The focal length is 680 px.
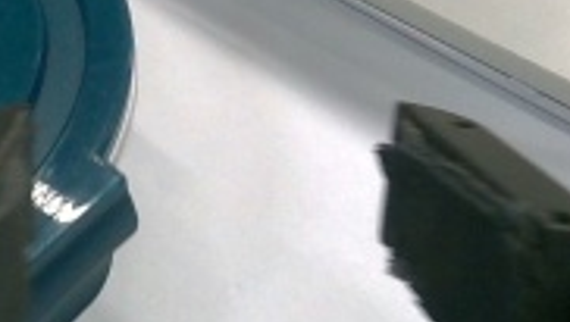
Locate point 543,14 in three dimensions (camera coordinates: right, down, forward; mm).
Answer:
(84, -49, 243)

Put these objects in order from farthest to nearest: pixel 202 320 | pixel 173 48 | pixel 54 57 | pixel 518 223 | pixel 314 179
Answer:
pixel 173 48 → pixel 314 179 → pixel 202 320 → pixel 54 57 → pixel 518 223

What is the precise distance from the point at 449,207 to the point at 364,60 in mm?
160

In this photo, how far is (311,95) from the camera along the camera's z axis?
0.23 metres

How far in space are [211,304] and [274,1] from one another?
0.12 m

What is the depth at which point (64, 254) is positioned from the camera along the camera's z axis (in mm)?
101

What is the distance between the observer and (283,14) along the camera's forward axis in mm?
255

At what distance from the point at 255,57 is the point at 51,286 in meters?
0.15

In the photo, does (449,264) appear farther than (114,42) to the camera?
No

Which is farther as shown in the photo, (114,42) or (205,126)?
(205,126)

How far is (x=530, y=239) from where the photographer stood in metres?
0.08

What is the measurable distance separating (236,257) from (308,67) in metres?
0.08

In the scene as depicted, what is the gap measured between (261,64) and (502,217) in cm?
16.7

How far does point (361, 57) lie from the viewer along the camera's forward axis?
0.24 m

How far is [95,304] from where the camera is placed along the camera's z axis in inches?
7.24

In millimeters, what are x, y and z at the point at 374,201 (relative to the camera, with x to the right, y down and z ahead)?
(25, 12, 213)

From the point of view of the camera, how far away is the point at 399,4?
245 mm

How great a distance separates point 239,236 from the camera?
0.20 meters

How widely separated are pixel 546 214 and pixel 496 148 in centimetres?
1.7

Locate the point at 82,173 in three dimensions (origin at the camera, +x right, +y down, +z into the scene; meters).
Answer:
(-0.038, 0.003, 0.124)

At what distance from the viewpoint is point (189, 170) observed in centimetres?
21.2

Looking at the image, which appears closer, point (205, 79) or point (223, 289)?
point (223, 289)

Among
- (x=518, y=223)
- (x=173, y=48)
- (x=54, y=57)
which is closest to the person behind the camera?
(x=518, y=223)
